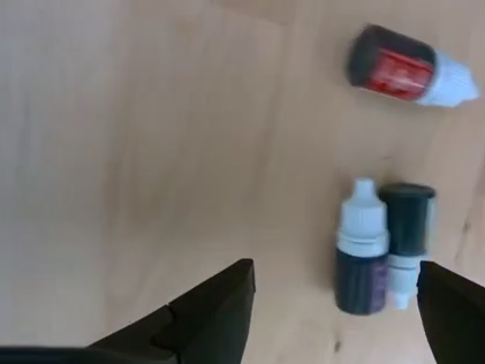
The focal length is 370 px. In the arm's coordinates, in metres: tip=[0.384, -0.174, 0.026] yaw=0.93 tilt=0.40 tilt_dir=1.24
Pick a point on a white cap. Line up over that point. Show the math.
White cap: pixel (453, 90)
Where the gripper would land: (295, 244)
Offset right in the picture ≈ 0.048 m
Offset up in the picture ≈ 0.054 m
Picture right, in the arm's axes = (cos(yaw), sin(yaw)) = (cos(0.93), sin(0.93)) = (0.598, 0.802)
Picture up, in the arm's axes = (-sin(yaw), cos(yaw)) = (-0.802, 0.598)
Move = offset right · picture right + offset up · picture up = 0.048 · (0.598, 0.802) + 0.054 · (-0.802, 0.598) = (-0.015, 0.071) m
New position = tip + move = (0.384, -0.174) + (-0.015, 0.071) = (0.369, -0.103) m
Distance to move = √((-0.015)² + 0.071²) = 0.073 m
Lined up already (within 0.02 m)? 0.073 ≥ 0.02, so no
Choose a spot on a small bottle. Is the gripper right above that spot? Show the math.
Small bottle: pixel (361, 278)
Where the gripper would land: (295, 244)
Offset right in the picture ≈ 0.018 m
Offset up in the picture ≈ -0.009 m
Picture right, in the arm's axes = (cos(yaw), sin(yaw)) = (cos(0.93), sin(0.93)) = (0.598, 0.802)
Picture up, in the arm's axes = (-sin(yaw), cos(yaw)) = (-0.802, 0.598)
Move = offset right · picture right + offset up · picture up = 0.018 · (0.598, 0.802) + (-0.009) · (-0.802, 0.598) = (0.018, 0.009) m
New position = tip + move = (0.384, -0.174) + (0.018, 0.009) = (0.402, -0.165) m
Distance to move = √(0.018² + 0.009²) = 0.02012 m
Lined up (within 0.02 m)? 0.02012 ≥ 0.02, so no
